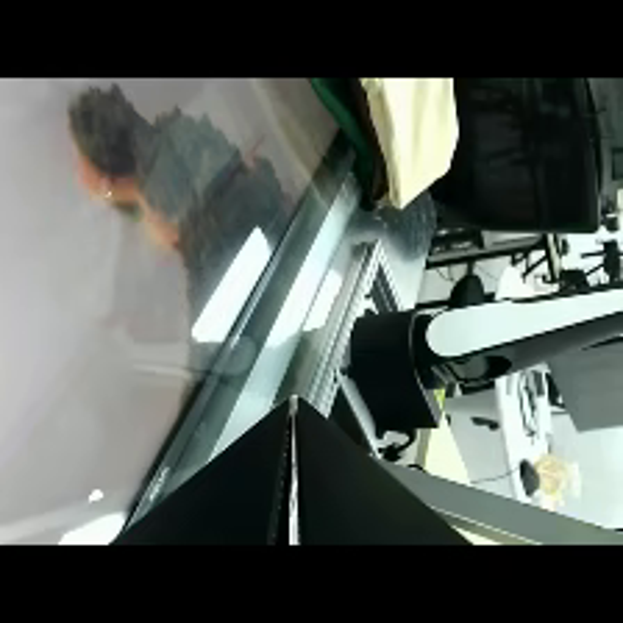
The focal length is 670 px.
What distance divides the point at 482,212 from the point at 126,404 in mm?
1359

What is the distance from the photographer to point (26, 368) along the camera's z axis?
0.395 metres

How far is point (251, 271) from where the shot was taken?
2.089 feet

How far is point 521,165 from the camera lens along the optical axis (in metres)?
1.565

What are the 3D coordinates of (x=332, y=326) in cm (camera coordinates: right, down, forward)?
(4.7, 0.5, 74.3)

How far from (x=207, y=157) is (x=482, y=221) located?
1200mm

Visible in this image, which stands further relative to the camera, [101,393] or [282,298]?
[282,298]

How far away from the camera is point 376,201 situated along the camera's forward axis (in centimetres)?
89.2

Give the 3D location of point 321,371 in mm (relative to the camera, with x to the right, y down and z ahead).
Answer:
(32, 51, 695)

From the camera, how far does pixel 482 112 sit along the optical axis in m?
1.556

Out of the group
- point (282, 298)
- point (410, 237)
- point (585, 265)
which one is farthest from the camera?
point (585, 265)

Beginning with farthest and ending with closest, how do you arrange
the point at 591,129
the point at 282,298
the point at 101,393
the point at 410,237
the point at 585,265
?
1. the point at 585,265
2. the point at 591,129
3. the point at 410,237
4. the point at 282,298
5. the point at 101,393

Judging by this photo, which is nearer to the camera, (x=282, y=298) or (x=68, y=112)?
(x=68, y=112)

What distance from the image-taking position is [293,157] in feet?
2.431

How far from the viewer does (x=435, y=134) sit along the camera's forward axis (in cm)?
88.4

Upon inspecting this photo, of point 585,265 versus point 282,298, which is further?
point 585,265

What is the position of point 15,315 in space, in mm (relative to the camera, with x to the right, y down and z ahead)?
(-161, -4, 391)

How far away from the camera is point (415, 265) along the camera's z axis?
1.059m

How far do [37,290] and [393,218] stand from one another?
67.3 centimetres

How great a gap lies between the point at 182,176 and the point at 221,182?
0.195 ft

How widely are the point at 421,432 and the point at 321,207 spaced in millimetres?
333

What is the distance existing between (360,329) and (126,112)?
13.94 inches

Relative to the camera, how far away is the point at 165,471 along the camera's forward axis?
49.3 centimetres
